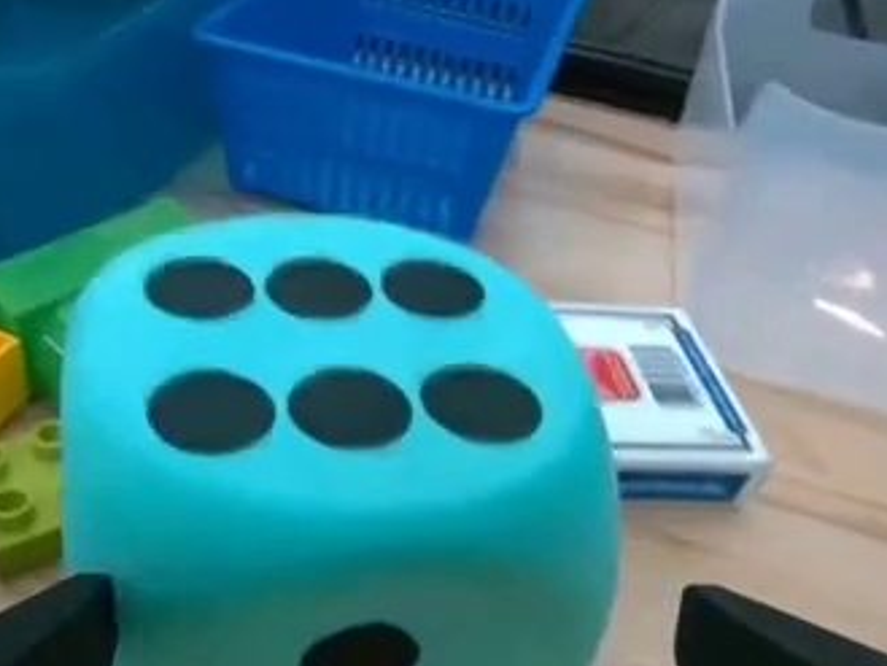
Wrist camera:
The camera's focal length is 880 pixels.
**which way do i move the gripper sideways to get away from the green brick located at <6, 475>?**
right

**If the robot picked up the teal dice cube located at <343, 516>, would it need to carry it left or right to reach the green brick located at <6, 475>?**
left

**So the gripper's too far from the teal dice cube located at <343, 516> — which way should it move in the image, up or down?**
up

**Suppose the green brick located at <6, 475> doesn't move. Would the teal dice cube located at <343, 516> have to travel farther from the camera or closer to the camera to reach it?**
farther

